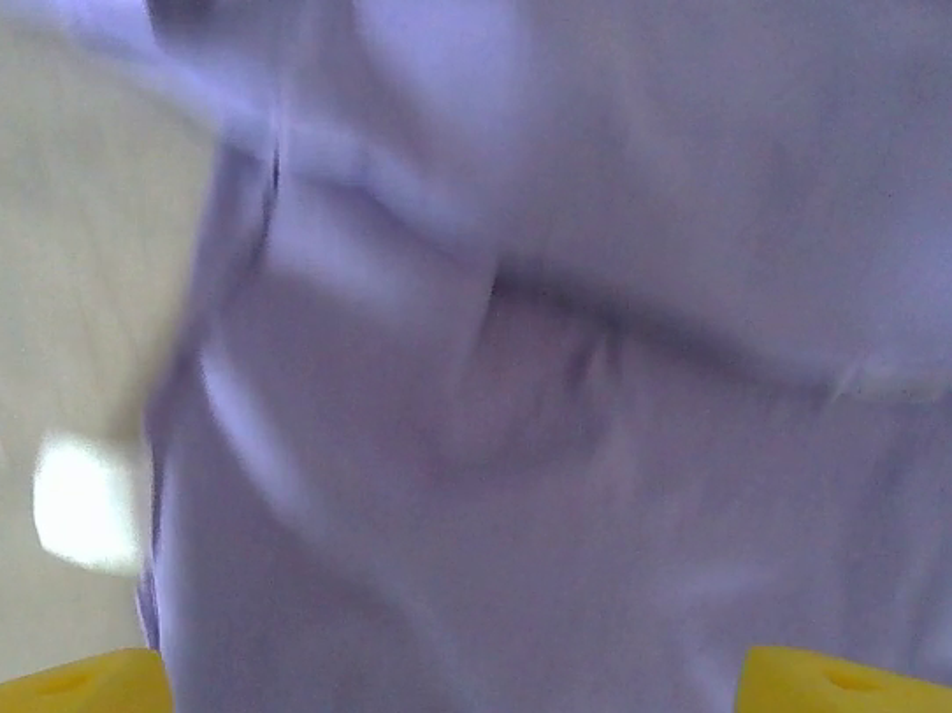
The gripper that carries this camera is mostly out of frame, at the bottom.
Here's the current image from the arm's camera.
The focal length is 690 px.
From the wrist camera view, is the purple cloth @ x=598, y=439 on the gripper's left side? Answer yes or no.
no

Estimate the camera's range to the purple cloth @ x=598, y=439. A rough figure will do. Answer in a sentence.
That's 240mm.

